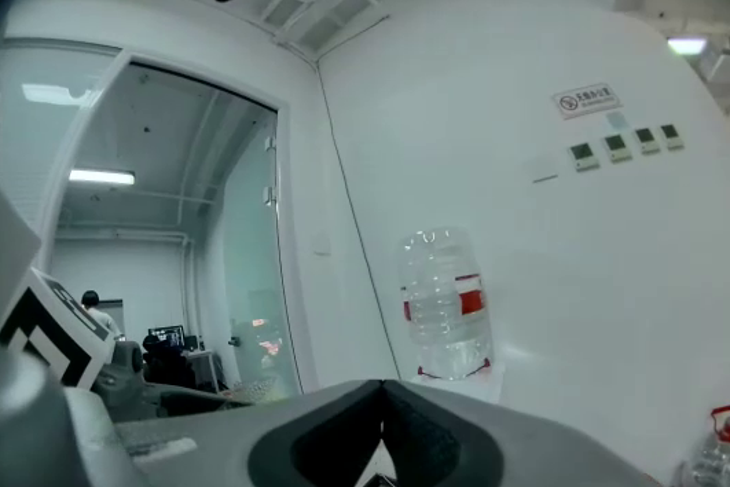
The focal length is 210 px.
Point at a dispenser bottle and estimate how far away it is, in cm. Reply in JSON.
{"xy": [447, 301], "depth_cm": 53.7}
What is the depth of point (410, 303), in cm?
60.4
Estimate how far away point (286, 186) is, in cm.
97.5
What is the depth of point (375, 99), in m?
0.946
